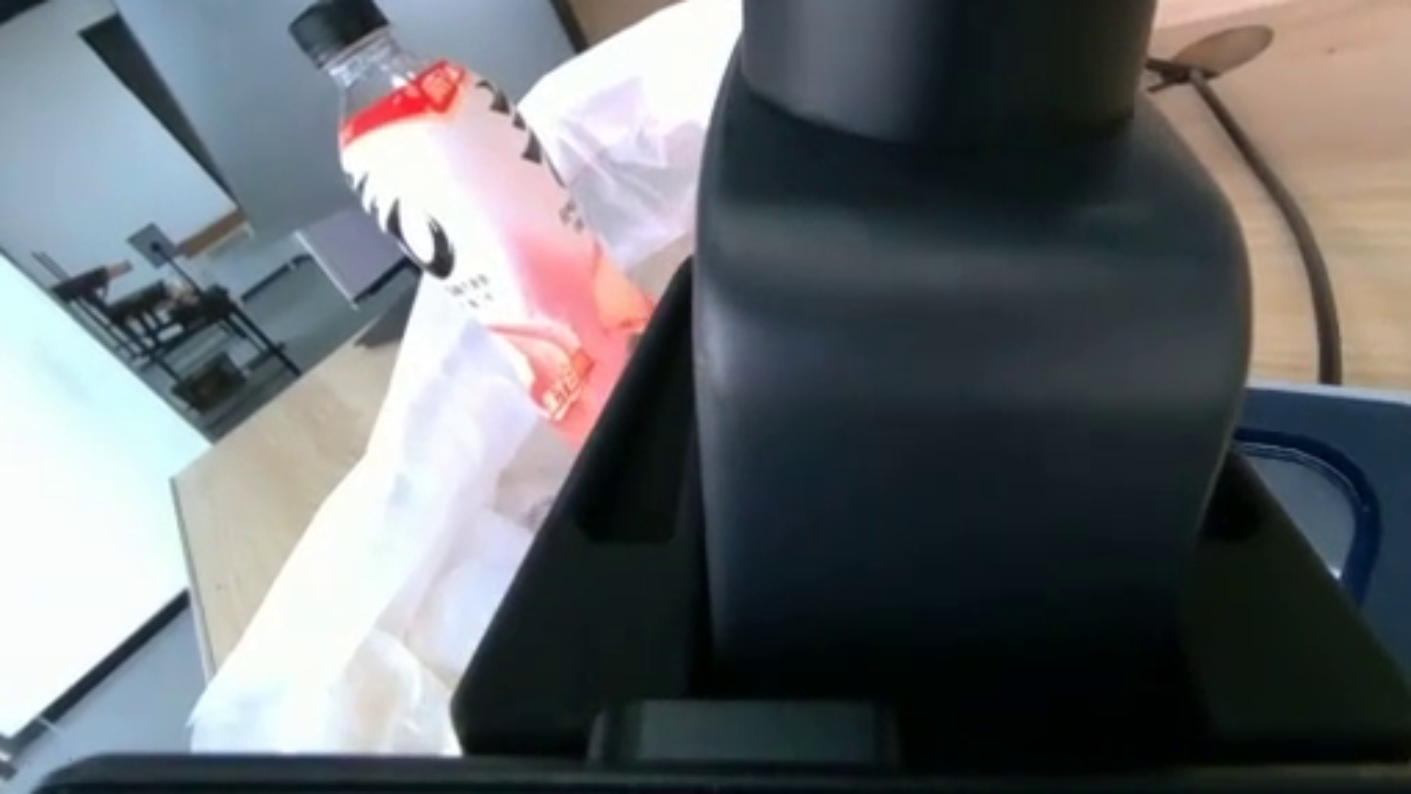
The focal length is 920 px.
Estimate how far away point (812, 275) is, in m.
0.058
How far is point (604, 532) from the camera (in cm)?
8.1
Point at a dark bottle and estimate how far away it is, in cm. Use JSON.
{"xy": [975, 264], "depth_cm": 5.8}
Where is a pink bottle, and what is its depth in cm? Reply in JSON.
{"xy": [452, 178], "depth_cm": 31.5}
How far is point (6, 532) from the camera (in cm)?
236.0
